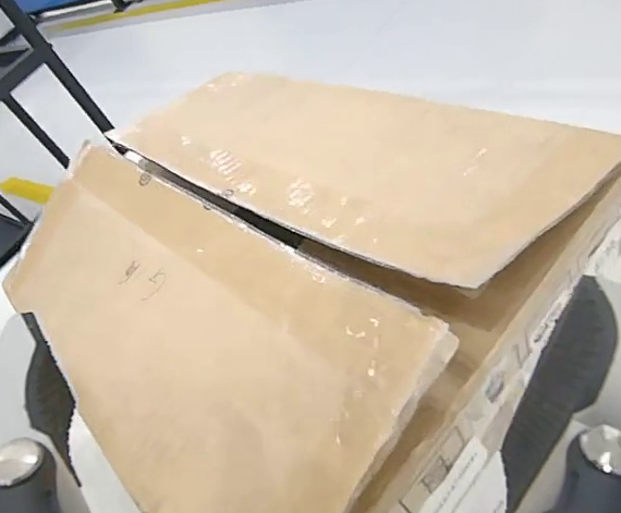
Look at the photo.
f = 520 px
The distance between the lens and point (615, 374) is 0.077 m.
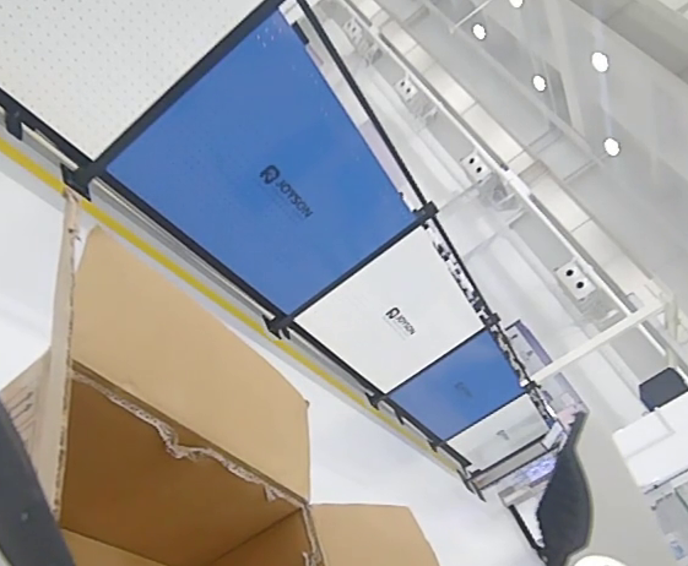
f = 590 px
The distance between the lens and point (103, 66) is 2.161 m.
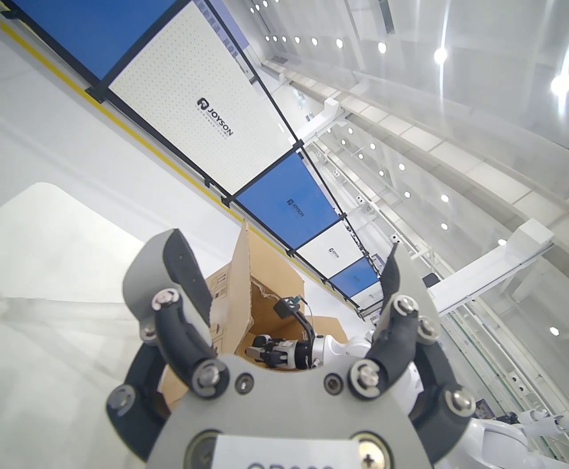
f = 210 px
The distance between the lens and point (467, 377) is 5.324 m.
